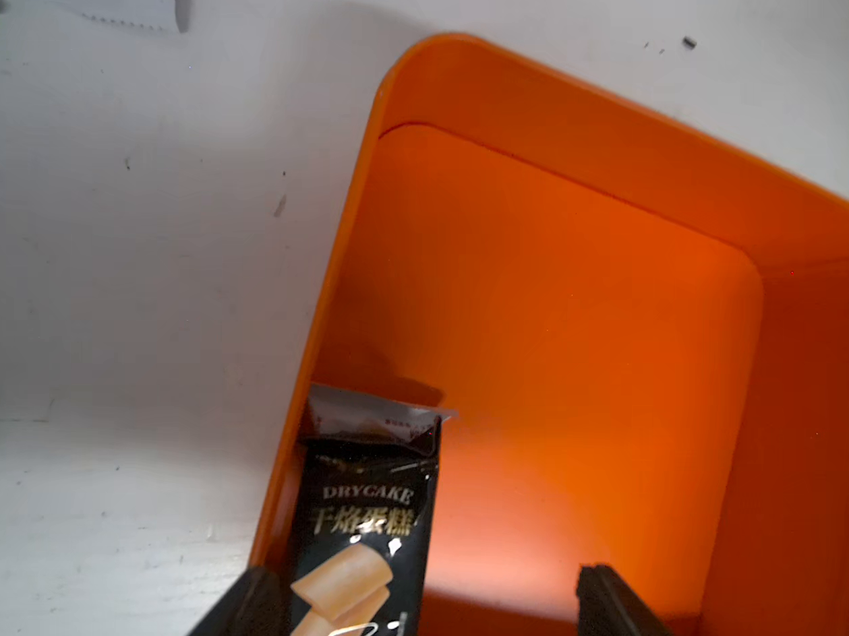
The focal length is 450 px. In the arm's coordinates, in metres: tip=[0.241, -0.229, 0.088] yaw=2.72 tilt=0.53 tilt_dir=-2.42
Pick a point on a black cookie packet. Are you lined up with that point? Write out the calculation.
Black cookie packet: at (363, 514)
Where the gripper would land: (398, 508)
Gap right in the picture ~ -0.010 m
Gap up in the picture ~ -0.001 m
Picture right, in the arm's axes = (cos(yaw), sin(yaw)) = (cos(2.72), sin(2.72)) = (-0.912, 0.409)
Picture up, in the arm's axes = (-sin(yaw), cos(yaw)) = (-0.409, -0.912)
Move = gap right * picture right + gap up * picture up = -0.010 * (-0.912, 0.409) + (-0.001) * (-0.409, -0.912) = (0.010, -0.003) m
Target = tip + move = (0.241, -0.229) + (0.010, -0.003) = (0.251, -0.232) m
Distance to move = sqrt(0.010**2 + (-0.003)**2) = 0.010 m
Lined up (within 0.02 m)? 0.010 < 0.02, so yes
